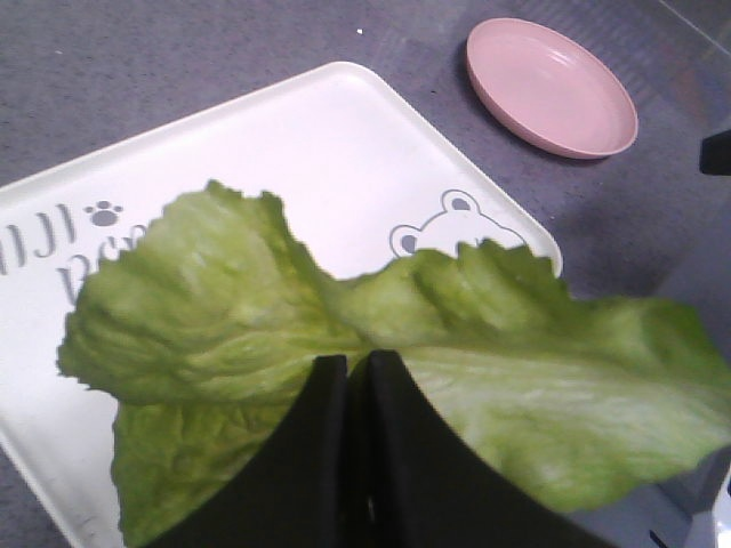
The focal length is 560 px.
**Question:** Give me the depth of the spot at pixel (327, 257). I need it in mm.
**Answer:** 392 millimeters.

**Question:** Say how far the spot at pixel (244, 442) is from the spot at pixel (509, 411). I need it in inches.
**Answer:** 2.3 inches.

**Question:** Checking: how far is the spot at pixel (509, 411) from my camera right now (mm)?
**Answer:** 126 millimeters.

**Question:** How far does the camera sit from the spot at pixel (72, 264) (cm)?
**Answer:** 33.2 centimeters.

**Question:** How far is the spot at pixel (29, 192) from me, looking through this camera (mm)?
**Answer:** 346 millimeters.

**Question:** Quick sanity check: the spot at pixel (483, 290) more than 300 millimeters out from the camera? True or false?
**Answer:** False.

